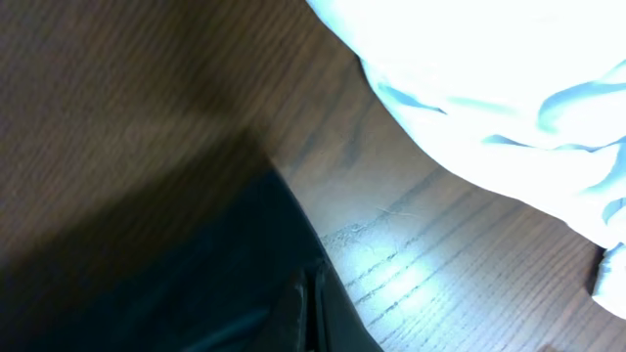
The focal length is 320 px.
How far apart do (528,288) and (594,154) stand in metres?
0.090

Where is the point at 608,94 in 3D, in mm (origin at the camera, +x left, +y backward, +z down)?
(-161, -169, -43)

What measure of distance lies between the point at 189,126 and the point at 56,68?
0.070 metres

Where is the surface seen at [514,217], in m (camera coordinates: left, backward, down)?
(-0.124, -0.190, 0.026)

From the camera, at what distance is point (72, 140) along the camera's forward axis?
164mm

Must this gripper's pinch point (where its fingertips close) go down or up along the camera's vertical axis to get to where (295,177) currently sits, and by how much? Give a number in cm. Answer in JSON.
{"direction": "up", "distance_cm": 3.3}

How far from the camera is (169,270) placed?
0.180 meters

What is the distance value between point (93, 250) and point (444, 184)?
0.203m

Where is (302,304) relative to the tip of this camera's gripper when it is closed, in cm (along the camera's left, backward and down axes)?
(0.1, 2.6, -0.7)

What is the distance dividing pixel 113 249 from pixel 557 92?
0.851ft

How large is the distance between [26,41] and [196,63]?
8.1 cm

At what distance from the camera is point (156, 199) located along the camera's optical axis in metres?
0.173

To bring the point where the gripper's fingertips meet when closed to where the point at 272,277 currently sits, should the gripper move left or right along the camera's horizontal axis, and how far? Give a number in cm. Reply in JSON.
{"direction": "left", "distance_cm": 2.1}

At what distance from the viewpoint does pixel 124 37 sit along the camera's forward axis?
156mm

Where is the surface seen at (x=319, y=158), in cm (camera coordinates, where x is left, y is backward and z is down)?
(-0.5, -17.5, -0.9)

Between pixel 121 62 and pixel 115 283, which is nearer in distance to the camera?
pixel 121 62

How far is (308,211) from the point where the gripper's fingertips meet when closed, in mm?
87

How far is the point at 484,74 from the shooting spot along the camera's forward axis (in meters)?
0.166

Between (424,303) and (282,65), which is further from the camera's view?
(424,303)

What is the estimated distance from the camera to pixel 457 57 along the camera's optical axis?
16.3cm

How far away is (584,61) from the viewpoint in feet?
0.549

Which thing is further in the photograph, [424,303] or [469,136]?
[424,303]

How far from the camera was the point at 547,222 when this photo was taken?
19.2 cm

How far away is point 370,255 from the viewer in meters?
0.189

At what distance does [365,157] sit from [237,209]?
0.252 ft
